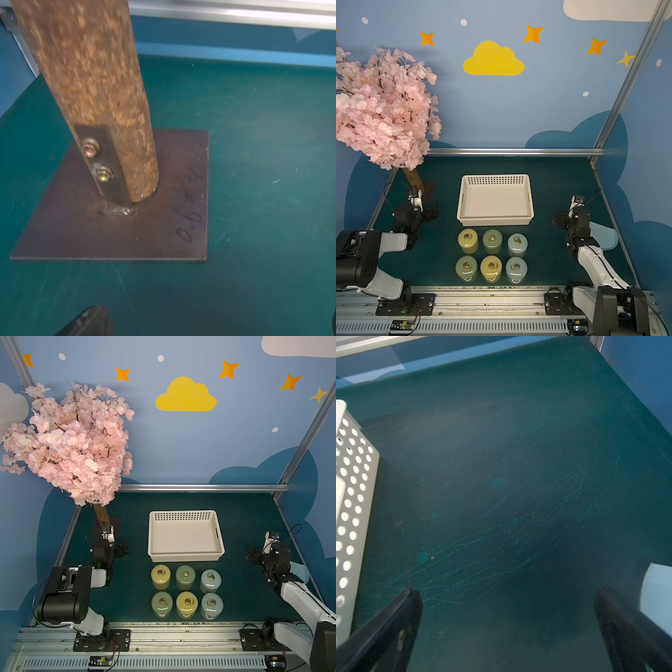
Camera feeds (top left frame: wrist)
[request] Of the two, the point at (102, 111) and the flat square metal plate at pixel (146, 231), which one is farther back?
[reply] flat square metal plate at pixel (146, 231)
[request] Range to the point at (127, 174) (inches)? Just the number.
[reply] 6.7
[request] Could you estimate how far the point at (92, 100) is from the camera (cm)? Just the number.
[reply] 13.3
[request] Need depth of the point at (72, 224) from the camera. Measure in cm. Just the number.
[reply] 19.8
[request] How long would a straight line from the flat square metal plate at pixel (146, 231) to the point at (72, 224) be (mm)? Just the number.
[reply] 56
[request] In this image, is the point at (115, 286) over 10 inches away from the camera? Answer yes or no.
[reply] no
